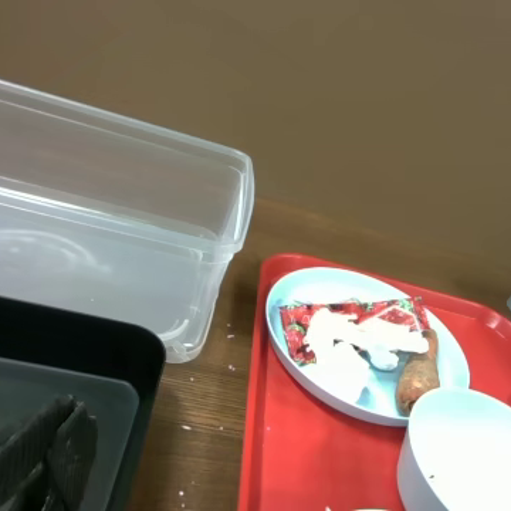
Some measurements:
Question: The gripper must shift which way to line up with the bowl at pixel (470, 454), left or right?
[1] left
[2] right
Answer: [2]

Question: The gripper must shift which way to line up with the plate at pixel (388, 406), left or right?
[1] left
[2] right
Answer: [2]

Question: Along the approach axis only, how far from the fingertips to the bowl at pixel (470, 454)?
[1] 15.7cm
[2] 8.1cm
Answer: [1]

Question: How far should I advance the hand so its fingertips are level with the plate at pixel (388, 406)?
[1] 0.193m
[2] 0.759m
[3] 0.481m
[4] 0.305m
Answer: [1]

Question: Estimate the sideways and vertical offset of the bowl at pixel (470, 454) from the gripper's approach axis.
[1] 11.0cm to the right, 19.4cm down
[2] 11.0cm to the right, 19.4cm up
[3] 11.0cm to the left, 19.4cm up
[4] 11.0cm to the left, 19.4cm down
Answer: [1]

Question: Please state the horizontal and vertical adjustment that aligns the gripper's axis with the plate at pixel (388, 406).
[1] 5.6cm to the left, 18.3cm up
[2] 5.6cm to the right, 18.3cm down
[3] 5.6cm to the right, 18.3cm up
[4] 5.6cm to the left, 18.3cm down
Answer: [2]

